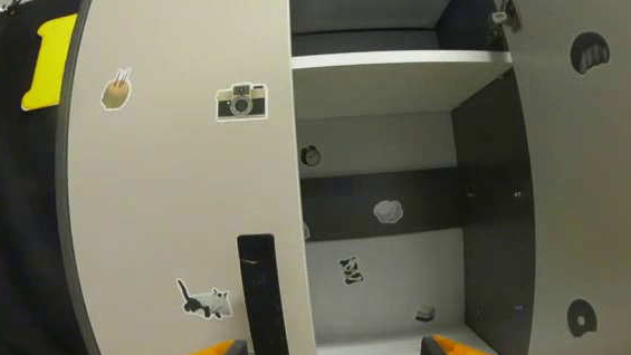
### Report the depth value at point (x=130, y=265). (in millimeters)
about 321 millimeters

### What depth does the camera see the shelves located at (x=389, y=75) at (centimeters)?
about 40.1 centimeters

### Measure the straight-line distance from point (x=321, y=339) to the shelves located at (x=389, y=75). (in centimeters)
about 53.5 centimeters

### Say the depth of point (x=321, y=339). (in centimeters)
about 61.1 centimeters

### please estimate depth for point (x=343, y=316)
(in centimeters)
about 62.0 centimeters

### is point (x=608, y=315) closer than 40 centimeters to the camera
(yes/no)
yes

